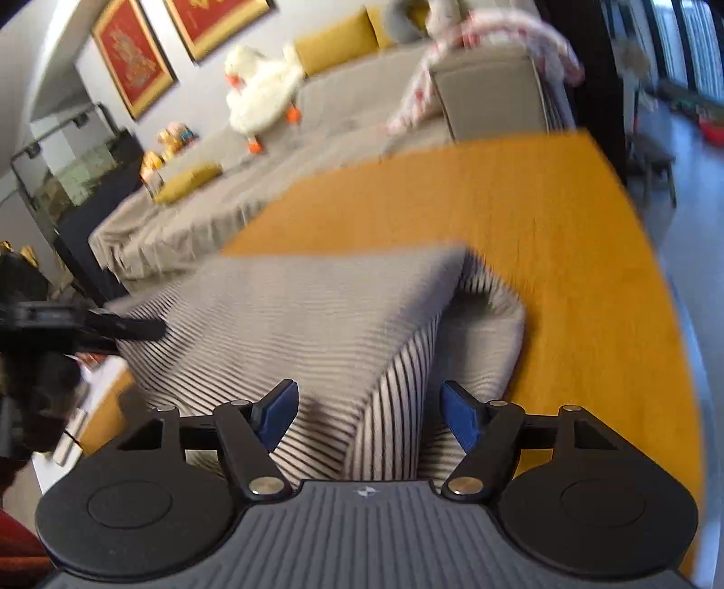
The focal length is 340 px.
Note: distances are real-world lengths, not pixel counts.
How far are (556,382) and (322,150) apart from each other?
110.7 centimetres

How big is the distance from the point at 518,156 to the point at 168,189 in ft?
6.233

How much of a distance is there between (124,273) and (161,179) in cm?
72.1

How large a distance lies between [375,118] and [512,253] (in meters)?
1.221

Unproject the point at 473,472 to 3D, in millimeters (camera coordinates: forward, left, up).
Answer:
(61, -22, -34)

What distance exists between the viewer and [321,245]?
361 mm

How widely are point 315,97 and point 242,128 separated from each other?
41.7cm

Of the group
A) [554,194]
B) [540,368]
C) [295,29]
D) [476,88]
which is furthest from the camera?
[295,29]

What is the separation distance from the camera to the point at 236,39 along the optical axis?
1305 mm

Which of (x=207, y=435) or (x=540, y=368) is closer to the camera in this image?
(x=207, y=435)

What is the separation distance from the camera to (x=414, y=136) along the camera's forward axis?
0.808 meters

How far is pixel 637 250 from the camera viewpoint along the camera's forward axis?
0.189 meters

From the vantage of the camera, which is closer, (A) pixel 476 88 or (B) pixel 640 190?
(A) pixel 476 88

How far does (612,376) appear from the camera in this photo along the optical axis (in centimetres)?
13.9

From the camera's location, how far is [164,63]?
1466 mm

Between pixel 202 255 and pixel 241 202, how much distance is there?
0.398 meters

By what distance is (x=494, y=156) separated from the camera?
1.261ft

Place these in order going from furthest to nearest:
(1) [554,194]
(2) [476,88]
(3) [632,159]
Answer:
(3) [632,159] → (2) [476,88] → (1) [554,194]

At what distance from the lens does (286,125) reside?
139.7 centimetres

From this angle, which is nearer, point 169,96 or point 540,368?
point 540,368

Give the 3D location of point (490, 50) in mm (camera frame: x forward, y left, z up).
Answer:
(544, -270, 561)

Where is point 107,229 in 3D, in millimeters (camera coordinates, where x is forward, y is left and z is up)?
(1683, 1695, 511)

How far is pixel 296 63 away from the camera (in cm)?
129.2
